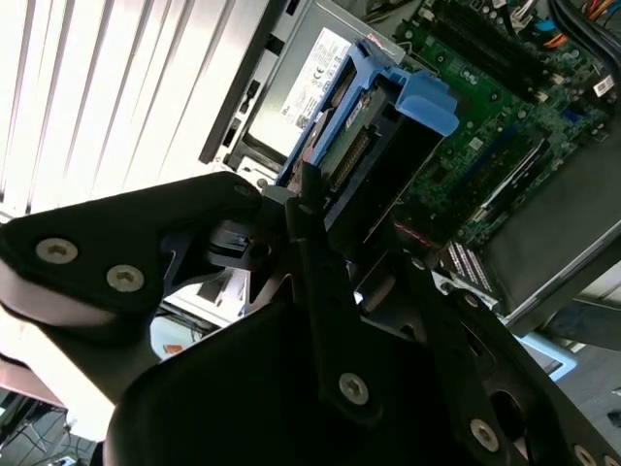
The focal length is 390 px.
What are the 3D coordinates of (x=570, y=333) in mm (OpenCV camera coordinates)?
(401, 158, 585)

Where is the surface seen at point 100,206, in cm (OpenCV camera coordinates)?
(-4.5, -0.5, 8.2)

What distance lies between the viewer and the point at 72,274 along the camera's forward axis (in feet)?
0.217

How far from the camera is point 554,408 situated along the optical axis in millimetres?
87

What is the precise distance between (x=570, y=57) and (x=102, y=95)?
1.743 ft

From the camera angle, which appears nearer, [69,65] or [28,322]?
[28,322]

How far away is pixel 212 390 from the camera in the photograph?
0.062 m

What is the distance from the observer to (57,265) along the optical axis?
66 mm

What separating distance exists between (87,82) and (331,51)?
1.124 feet

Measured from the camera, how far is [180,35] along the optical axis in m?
0.430

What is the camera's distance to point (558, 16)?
330 millimetres

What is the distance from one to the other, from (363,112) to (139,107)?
42.2cm

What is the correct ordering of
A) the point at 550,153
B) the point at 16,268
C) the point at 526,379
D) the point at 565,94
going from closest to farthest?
the point at 16,268
the point at 526,379
the point at 565,94
the point at 550,153

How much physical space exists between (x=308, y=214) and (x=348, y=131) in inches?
2.00

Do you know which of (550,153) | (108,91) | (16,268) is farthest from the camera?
(108,91)

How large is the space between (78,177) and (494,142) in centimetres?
54.6

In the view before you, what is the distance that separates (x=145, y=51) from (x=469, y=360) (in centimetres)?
48.4

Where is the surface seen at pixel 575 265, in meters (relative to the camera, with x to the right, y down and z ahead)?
(0.241, 0.031, 0.344)

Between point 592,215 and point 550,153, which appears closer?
point 592,215

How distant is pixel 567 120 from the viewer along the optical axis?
424 millimetres

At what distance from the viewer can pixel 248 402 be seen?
0.063 metres

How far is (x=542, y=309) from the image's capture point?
36.8 centimetres

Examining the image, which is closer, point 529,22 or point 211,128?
point 211,128
